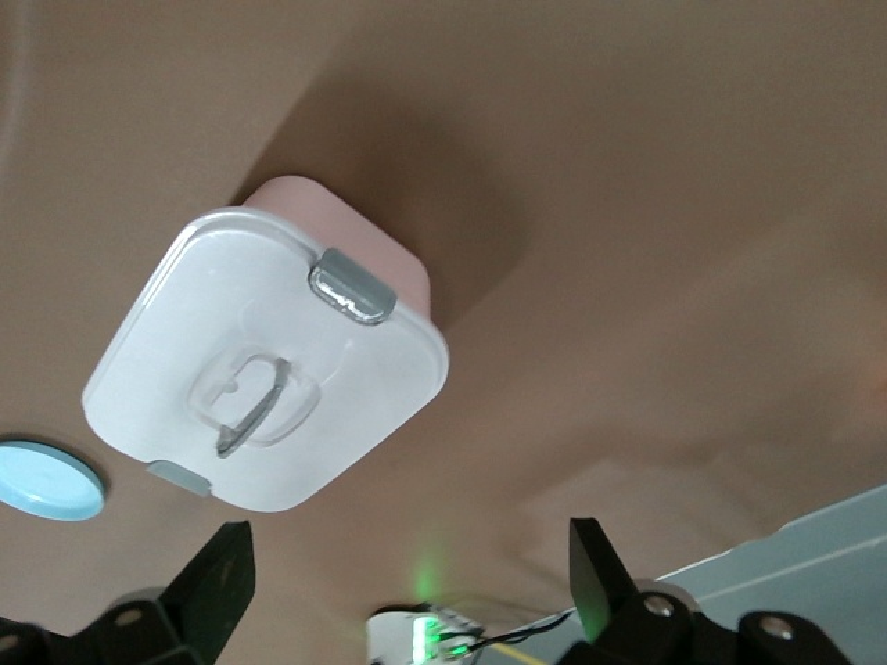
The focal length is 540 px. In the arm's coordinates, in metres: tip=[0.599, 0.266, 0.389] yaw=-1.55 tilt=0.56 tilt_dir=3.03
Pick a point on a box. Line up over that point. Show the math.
Box: pixel (180, 360)
Spot straight below the gripper: (465, 124)
Gap right in the image: about -0.231 m
Gap up in the image: about -0.149 m
Image right, in the arm's axes = (cos(yaw), sin(yaw)) = (cos(-1.55), sin(-1.55)) = (0.021, -1.000)
Image up, in the arm's axes = (-sin(yaw), cos(yaw)) = (1.000, 0.021)
Move = gap right * image right + gap up * image up = -0.231 * (0.021, -1.000) + (-0.149) * (1.000, 0.021) = (-0.154, 0.228) m
Target = tip + move = (0.599, 0.266) + (-0.154, 0.228) = (0.445, 0.494) m
Distance to move = sqrt((-0.154)^2 + 0.228^2) = 0.275 m
Already lined up (within 0.02 m)? 0.275 >= 0.02, so no
